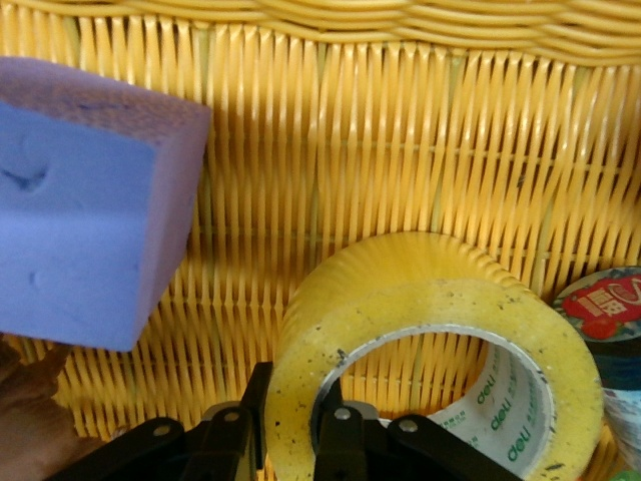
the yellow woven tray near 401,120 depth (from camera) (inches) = 5.5
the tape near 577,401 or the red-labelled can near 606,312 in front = tape
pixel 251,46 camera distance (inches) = 5.1
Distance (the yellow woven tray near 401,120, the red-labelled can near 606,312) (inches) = 4.0
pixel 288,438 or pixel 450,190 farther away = pixel 450,190
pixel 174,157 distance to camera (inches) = 4.0
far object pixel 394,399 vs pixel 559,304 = pixel 394,399
